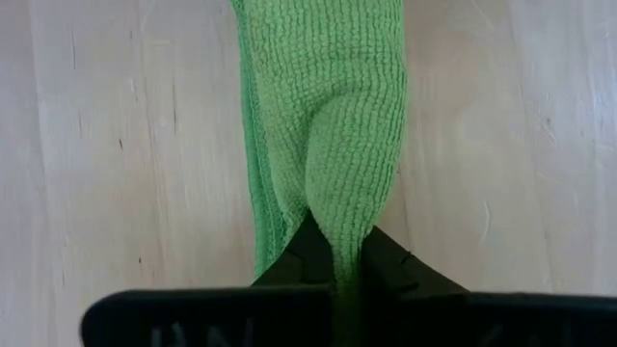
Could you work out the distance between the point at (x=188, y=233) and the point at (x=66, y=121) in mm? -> I get 56 mm.
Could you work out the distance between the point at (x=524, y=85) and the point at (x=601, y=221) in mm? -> I get 47 mm.
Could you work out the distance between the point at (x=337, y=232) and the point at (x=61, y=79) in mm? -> I get 104 mm.
